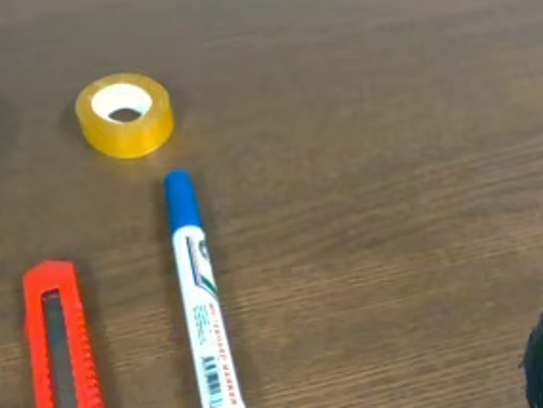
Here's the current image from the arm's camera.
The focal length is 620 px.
How broad is the yellow tape roll? Tell me briefly.
Answer: I'd estimate 5.6 centimeters.
What's the depth to the yellow tape roll? Tell me briefly.
Answer: Roughly 37.2 centimeters from the viewpoint.
